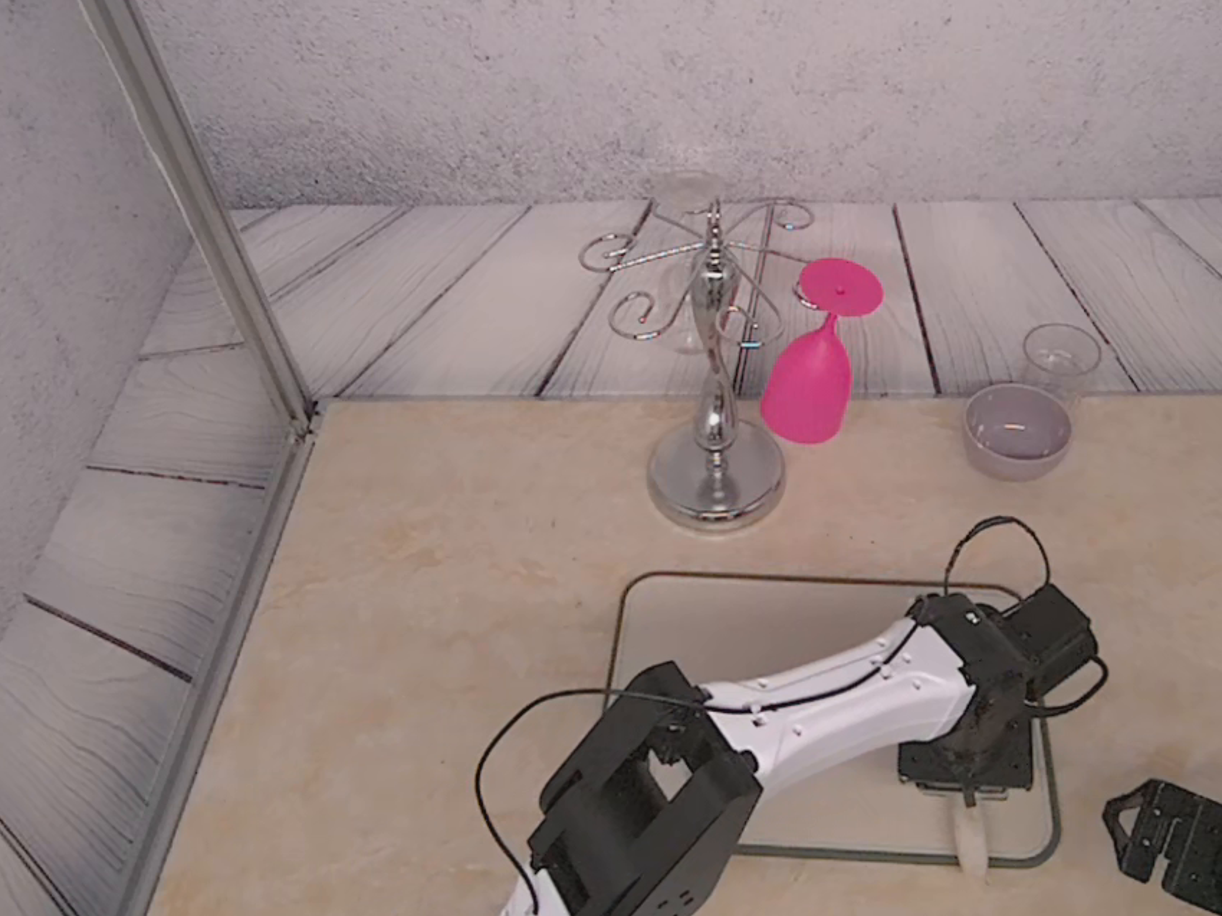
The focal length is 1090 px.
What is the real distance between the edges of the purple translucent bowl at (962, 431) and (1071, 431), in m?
0.114
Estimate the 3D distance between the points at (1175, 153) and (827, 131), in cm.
33.6
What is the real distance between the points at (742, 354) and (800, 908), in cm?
60.8
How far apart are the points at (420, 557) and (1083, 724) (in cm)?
66.2
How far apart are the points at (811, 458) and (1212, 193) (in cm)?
48.3
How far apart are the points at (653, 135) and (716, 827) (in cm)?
70.6
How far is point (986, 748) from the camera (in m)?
0.779
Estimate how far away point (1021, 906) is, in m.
0.873
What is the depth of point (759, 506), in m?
1.130
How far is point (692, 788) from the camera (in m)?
0.540
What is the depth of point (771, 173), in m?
1.057
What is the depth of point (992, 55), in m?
0.964
